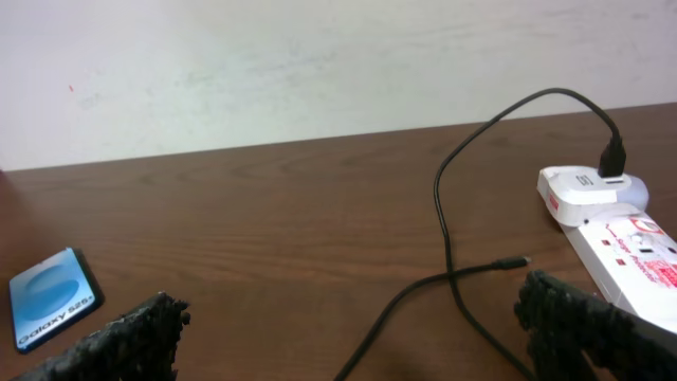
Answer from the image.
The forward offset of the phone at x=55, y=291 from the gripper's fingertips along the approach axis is 8.9 inches.
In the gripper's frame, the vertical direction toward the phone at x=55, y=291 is down.
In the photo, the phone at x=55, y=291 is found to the left of the gripper.
